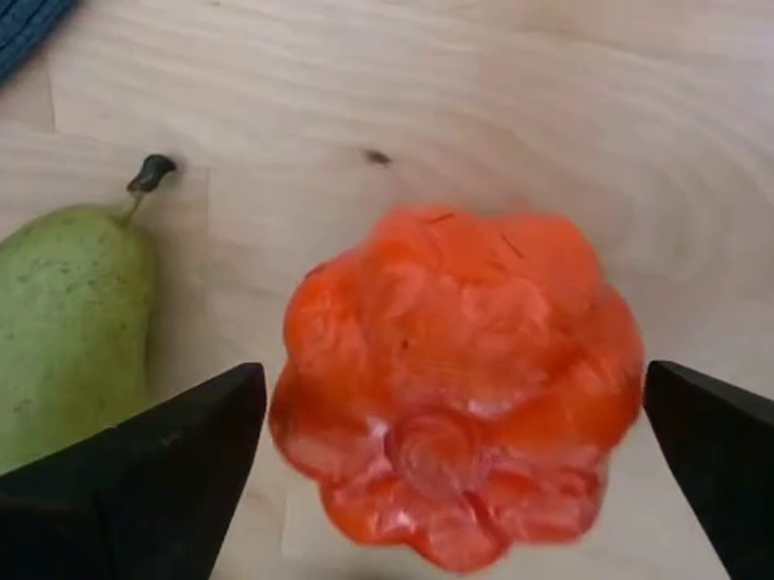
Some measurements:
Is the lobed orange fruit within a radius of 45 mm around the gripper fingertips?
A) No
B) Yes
B
